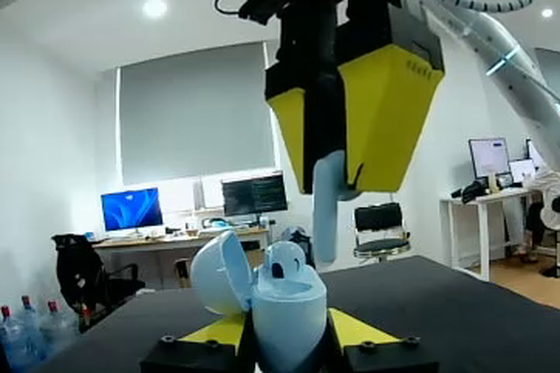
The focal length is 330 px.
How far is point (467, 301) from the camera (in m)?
0.396
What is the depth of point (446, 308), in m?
0.392
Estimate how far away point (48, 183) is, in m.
2.113
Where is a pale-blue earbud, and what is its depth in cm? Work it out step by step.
Location: (325, 206)
Endpoints: (326, 264), (330, 155)
Apparent size = √((330 - 326)² + (264 - 155)²) = 109 px
Physical size ≈ 3.2 cm
Depth = focal length · physical size / apparent size = 330 · 3.2 / 109 = 9.7 cm
